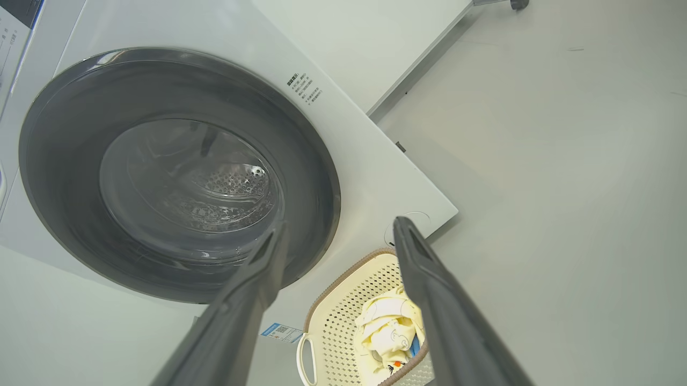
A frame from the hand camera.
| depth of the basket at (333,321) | 59 cm |
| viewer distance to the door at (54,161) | 36 cm |
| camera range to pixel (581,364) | 34 cm |
